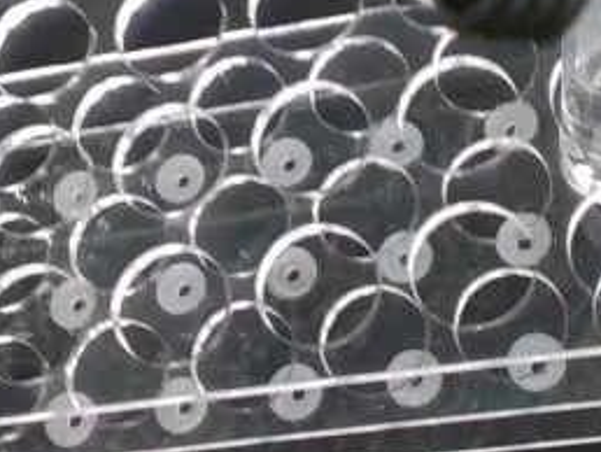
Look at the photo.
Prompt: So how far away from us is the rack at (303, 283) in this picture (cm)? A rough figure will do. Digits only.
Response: 29

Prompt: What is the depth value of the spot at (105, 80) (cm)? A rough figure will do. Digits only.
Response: 32

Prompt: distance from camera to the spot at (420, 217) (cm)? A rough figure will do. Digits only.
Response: 28

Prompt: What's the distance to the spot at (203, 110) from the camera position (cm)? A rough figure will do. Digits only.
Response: 31

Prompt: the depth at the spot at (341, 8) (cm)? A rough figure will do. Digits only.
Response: 30

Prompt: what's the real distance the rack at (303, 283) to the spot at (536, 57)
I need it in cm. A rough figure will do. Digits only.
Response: 7

